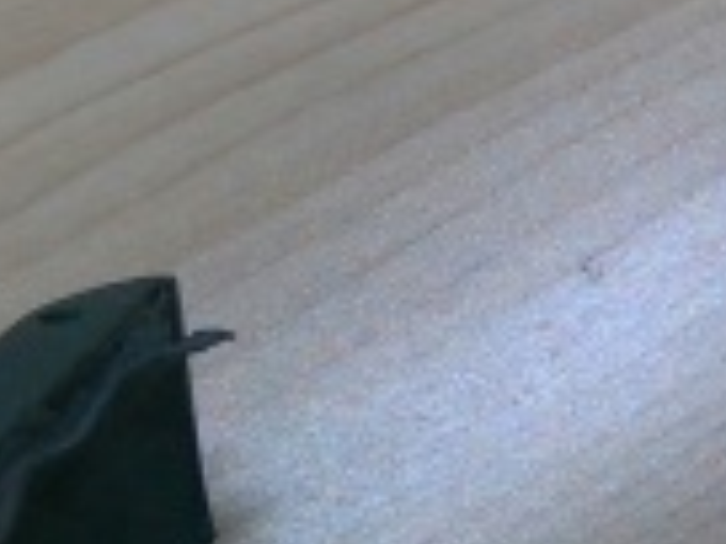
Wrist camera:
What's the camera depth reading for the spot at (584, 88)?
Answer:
Looks like 5.5 in.
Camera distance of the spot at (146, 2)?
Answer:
5.6 in from the camera.
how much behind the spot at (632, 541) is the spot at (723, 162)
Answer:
That's about 0.9 in.
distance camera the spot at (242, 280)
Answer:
Its depth is about 4.9 in.
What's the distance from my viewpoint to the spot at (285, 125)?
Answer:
5.3 in, roughly.
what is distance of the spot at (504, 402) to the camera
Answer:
Estimated at 4.6 in.
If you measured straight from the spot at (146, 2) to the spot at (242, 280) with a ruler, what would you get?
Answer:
Somewhere around 1.5 in.
